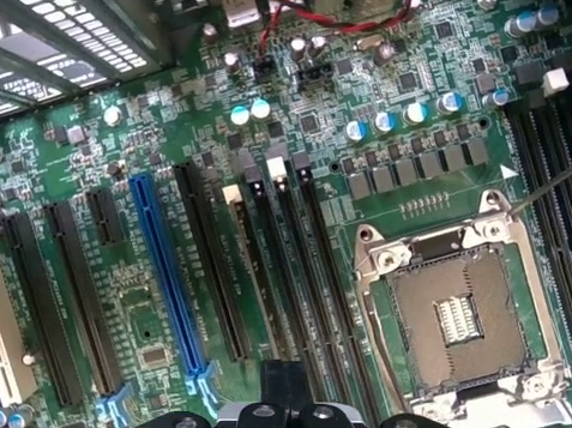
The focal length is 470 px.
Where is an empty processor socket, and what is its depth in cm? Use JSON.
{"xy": [457, 317], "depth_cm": 20.7}
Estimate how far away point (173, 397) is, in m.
0.22
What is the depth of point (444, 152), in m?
0.20
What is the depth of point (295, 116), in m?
0.21
